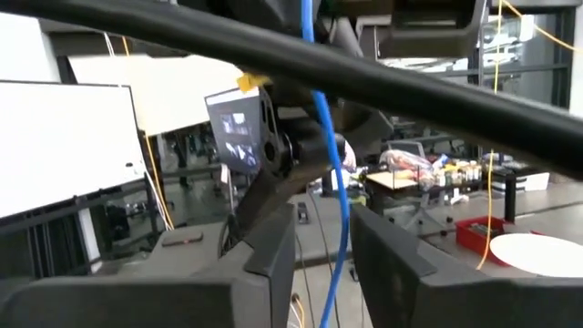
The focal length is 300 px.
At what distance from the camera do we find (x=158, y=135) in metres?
3.206

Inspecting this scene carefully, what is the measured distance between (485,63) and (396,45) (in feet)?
14.777

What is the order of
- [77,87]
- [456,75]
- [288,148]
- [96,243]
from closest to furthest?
[288,148]
[77,87]
[96,243]
[456,75]

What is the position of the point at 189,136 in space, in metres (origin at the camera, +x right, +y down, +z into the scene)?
(-1.256, -0.332, 3.409)

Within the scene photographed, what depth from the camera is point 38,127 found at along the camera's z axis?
219.5 cm

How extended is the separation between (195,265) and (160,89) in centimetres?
253.7

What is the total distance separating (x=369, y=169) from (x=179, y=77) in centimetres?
212.1

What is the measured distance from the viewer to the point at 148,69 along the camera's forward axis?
9.643 ft

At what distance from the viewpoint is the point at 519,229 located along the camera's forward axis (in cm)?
283.8

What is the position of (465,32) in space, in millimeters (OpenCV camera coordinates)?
(66, -52, 115)

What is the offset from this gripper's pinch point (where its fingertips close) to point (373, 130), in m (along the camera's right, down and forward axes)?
(0.051, -0.046, 0.128)

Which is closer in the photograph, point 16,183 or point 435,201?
point 16,183

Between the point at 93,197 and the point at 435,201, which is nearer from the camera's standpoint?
the point at 93,197

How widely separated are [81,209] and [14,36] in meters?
1.504

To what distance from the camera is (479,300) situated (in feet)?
0.134

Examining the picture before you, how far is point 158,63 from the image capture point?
2.955 meters

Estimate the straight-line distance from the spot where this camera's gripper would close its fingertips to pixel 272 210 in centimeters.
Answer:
26.4

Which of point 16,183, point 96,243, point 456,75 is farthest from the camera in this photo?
point 456,75

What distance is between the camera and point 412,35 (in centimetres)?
12.0

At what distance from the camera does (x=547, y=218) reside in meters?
3.037

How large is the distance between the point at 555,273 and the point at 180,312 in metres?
1.651

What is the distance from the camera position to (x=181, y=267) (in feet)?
3.173

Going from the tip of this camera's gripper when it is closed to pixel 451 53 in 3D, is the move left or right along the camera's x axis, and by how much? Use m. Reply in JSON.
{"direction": "right", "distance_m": 0.052}

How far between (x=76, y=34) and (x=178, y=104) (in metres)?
1.068

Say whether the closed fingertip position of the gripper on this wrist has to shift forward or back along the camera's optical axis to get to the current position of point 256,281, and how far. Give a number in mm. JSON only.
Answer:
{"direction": "back", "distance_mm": 53}

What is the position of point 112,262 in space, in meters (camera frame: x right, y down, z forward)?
(-1.855, 0.985, 2.923)

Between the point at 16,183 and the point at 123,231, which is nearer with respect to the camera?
the point at 16,183
